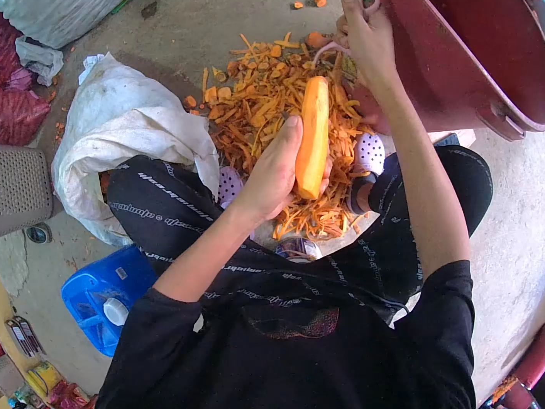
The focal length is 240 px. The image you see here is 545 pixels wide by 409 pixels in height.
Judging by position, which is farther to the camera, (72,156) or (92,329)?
(92,329)

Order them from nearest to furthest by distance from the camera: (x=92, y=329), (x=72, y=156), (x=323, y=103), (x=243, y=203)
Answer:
(x=323, y=103) → (x=243, y=203) → (x=72, y=156) → (x=92, y=329)

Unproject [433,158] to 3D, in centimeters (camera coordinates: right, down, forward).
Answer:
(17.9, -4.8, 21.4)

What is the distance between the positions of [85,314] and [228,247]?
547 mm

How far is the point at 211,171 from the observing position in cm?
60.2

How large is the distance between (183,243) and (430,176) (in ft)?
1.092

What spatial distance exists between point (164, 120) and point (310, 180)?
383 mm

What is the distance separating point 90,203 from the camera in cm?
45.1

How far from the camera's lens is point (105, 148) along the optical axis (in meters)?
0.388

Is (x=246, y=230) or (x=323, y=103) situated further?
(x=246, y=230)

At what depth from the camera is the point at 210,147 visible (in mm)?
566

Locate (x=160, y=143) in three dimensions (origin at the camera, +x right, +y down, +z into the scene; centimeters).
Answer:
(-23.9, -13.2, 45.8)

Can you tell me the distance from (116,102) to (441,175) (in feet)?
2.612

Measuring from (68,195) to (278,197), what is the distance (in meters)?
0.442

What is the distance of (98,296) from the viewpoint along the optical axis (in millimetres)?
438

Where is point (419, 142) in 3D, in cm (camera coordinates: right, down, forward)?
(16.1, -6.5, 21.5)

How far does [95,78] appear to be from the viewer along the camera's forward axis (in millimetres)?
572

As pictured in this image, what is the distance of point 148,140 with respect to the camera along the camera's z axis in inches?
17.28

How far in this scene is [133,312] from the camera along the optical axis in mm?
276

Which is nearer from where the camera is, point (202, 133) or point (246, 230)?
point (246, 230)

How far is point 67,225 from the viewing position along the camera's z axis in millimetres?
786

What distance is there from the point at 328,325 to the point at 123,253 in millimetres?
531

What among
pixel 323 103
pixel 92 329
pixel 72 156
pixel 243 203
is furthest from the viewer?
pixel 92 329
